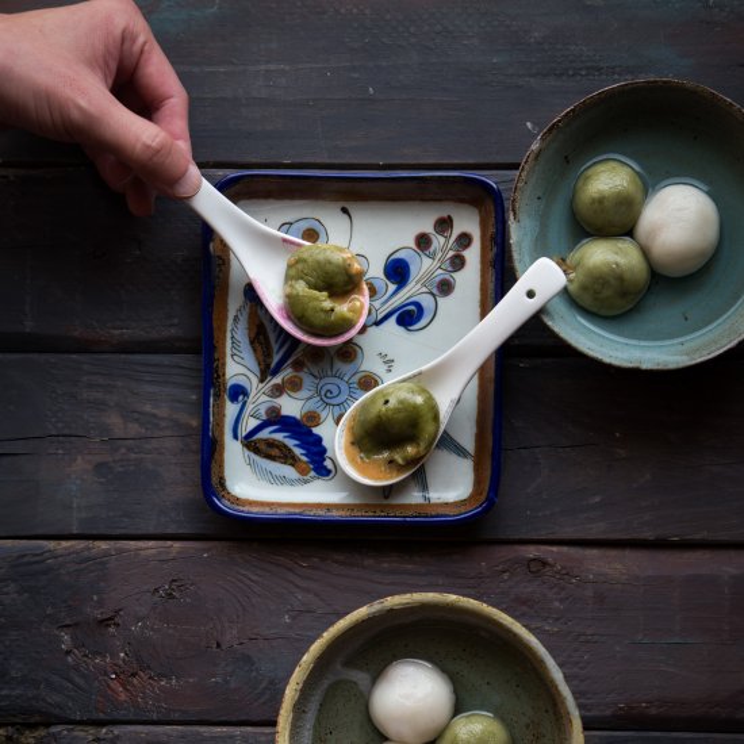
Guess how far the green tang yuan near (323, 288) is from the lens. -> 693 millimetres
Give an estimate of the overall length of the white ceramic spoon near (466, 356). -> 131 millimetres
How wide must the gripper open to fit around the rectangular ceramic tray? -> 148 millimetres
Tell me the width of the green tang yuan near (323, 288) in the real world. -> 36 millimetres
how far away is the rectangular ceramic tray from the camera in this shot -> 710 millimetres
